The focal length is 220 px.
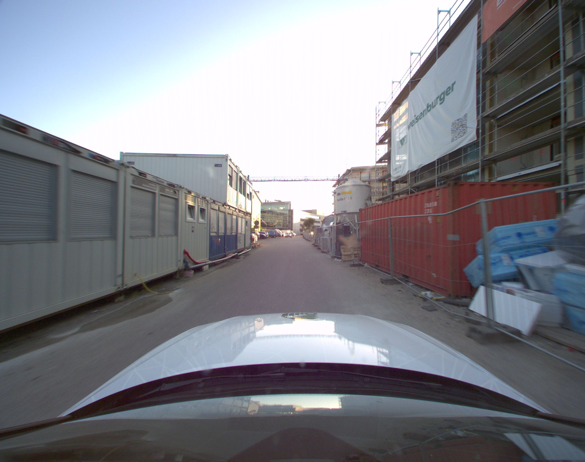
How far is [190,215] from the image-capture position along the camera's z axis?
802cm

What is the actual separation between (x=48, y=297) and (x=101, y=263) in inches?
37.8

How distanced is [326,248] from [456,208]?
13.2 meters

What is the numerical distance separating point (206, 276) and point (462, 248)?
26.3ft

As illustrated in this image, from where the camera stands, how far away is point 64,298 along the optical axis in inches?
144

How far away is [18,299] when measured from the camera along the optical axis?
3.03m

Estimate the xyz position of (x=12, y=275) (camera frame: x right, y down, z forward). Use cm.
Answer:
(-385, 61, 296)

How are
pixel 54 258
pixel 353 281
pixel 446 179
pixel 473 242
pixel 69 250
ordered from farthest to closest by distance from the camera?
pixel 446 179 → pixel 353 281 → pixel 473 242 → pixel 69 250 → pixel 54 258

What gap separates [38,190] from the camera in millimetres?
3294

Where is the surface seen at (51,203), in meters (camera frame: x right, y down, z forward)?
(-3.90, -0.41, 3.48)

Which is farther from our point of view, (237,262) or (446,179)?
(446,179)

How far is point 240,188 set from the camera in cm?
1534

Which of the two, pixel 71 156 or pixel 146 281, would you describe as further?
pixel 146 281

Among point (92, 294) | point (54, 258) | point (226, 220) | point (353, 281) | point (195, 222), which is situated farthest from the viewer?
point (226, 220)

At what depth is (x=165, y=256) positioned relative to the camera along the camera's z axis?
6459 mm

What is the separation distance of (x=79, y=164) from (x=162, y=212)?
8.69 feet

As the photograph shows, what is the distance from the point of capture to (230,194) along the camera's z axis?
13182mm

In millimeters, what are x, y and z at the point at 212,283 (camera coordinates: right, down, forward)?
(-2702, 1717, 7062)

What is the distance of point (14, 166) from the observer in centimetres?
299

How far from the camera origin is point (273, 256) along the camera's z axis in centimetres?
1597

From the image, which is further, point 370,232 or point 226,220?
point 226,220

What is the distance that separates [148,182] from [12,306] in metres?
3.48

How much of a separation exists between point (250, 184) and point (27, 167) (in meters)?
15.9
